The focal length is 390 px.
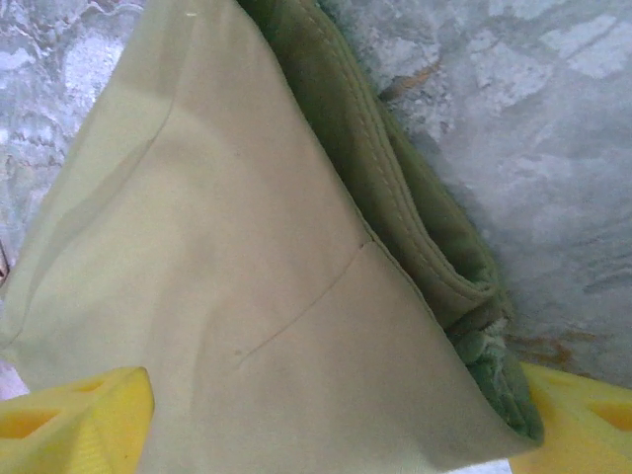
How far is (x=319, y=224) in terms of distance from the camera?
0.405 feet

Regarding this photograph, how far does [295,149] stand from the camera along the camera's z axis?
0.403 ft

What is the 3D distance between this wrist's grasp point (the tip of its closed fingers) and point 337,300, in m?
0.036

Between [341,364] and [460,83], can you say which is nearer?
[460,83]

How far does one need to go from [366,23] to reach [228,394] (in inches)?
6.20

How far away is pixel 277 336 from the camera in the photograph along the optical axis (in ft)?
0.487

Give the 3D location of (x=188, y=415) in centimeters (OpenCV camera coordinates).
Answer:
(-6.7, 9.2, 19.8)

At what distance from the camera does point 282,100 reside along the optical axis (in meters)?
0.121

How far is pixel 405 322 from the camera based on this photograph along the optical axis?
0.108m

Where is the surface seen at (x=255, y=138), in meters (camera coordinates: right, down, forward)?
(-0.021, -0.034, 0.133)

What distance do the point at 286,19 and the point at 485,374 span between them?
11.6 centimetres

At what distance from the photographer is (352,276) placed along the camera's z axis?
119mm

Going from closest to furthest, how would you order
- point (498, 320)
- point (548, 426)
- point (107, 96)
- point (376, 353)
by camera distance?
point (548, 426)
point (498, 320)
point (376, 353)
point (107, 96)

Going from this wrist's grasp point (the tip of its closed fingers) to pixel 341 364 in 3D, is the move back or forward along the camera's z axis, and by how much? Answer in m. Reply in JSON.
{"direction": "forward", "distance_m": 0.035}

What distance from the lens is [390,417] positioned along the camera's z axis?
115mm

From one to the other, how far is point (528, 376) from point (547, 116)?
0.058 m

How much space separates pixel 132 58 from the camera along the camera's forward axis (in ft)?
0.567

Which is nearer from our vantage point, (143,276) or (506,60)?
(506,60)

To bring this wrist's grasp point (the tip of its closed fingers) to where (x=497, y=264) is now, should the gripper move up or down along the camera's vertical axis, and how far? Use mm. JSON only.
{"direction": "up", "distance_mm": 29}

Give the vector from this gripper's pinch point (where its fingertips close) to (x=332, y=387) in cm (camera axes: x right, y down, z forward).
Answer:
(0.4, 1.7, 4.0)

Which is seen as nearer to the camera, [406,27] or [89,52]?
[406,27]

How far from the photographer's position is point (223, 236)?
15.8cm

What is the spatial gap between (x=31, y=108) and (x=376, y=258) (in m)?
0.281

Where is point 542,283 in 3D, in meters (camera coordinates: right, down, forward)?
(0.055, 0.011, 0.093)

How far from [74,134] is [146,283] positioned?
0.108 metres

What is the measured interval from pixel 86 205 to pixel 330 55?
181 millimetres

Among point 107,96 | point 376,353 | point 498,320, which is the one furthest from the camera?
point 107,96
